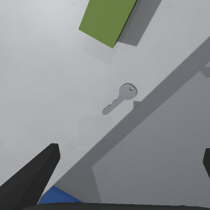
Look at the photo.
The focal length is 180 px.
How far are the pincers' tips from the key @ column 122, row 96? 10.3 cm
